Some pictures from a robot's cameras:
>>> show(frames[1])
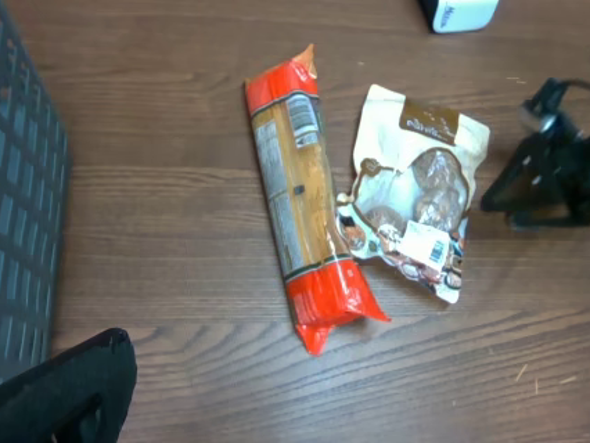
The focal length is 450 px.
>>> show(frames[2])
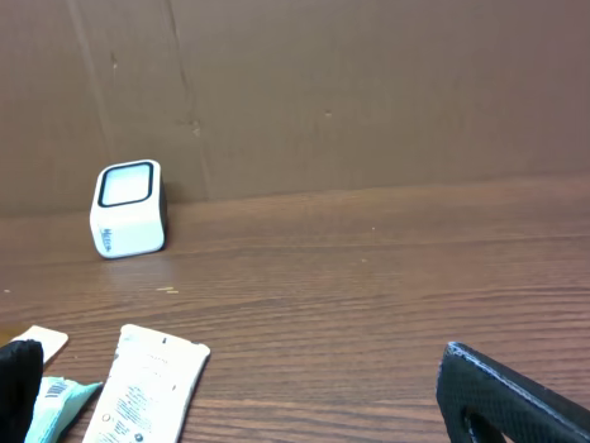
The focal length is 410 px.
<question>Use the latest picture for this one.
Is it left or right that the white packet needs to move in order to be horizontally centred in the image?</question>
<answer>right</answer>
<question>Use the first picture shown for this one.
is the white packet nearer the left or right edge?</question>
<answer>right</answer>
